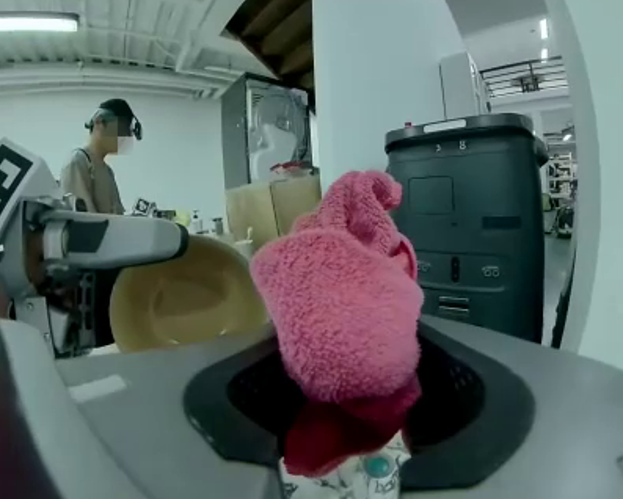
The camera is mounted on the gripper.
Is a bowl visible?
Yes.

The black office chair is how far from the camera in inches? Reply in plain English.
I can't see the black office chair here.

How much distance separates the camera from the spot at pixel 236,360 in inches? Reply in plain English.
The depth is 3.1 inches.

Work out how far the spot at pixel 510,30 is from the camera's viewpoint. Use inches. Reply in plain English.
It's 88.8 inches away.

